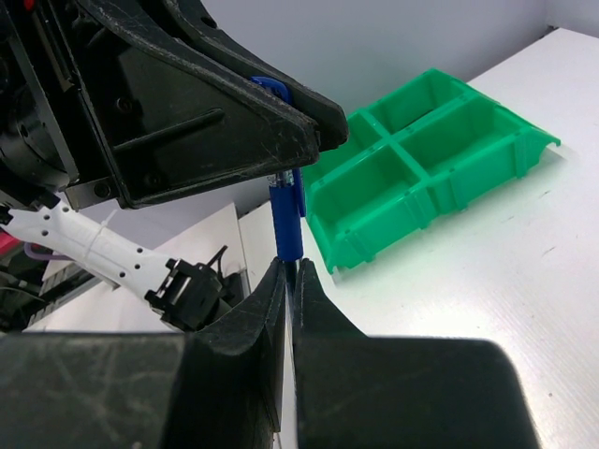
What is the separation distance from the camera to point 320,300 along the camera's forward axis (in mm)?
100

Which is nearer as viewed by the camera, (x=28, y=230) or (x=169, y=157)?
(x=169, y=157)

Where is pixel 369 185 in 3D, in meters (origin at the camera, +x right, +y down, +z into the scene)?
(0.096, -0.056, 0.573)

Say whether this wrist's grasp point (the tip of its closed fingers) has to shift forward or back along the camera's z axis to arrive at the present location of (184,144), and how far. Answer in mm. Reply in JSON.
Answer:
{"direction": "back", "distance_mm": 18}

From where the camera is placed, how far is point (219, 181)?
0.129 meters

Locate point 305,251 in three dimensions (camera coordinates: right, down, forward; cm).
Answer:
(-0.3, 4.7, 59.7)

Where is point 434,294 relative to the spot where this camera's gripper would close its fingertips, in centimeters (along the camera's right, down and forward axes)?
(16.2, 7.0, 30.1)

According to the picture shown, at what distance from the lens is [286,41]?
0.601 meters

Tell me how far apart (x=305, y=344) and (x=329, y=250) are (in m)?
0.481

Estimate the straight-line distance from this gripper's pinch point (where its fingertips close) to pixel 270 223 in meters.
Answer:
0.541

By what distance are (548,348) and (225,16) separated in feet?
1.984

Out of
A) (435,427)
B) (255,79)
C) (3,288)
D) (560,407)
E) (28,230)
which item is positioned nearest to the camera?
(435,427)

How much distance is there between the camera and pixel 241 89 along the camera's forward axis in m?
0.113

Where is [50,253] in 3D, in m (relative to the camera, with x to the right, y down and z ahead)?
(-0.368, 0.044, 0.518)

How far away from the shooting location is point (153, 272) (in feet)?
1.474

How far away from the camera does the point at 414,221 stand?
499 mm

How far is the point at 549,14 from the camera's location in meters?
0.681

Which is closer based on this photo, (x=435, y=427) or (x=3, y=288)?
(x=435, y=427)

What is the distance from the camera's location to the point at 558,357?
0.351 meters

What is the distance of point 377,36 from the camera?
24.91 inches

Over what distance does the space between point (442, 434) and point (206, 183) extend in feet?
0.386

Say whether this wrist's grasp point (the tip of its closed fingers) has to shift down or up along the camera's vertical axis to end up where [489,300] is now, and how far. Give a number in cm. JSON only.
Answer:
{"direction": "down", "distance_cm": 7.1}

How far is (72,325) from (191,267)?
0.494m

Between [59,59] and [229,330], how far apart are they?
122mm

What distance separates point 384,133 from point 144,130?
0.468 metres

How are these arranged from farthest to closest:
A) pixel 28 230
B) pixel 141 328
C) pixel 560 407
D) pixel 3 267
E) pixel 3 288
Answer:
pixel 3 288 → pixel 3 267 → pixel 141 328 → pixel 28 230 → pixel 560 407

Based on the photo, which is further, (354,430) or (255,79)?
(255,79)
